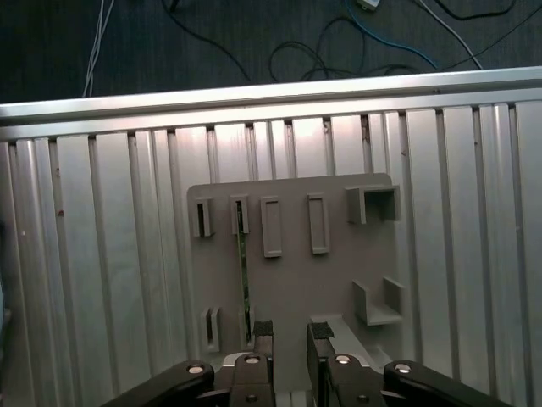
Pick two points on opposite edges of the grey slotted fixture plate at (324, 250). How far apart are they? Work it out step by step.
Actual span ≈ 21.5 cm
Edge pixels: (292, 180), (304, 389)
Span in pixels = sqrt((304 - 292)^2 + (389 - 180)^2) = 209 px
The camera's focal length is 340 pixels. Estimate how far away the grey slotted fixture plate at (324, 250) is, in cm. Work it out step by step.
Distance from the camera = focal length * actual span / span in pixels = 340 * 21.5 / 209 = 35.0 cm
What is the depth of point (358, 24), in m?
1.174
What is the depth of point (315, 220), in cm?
33.0
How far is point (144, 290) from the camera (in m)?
0.340
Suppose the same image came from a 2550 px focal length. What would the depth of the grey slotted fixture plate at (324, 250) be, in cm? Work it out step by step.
Distance from the camera = focal length * actual span / span in pixels = 2550 * 21.5 / 209 = 262.3 cm
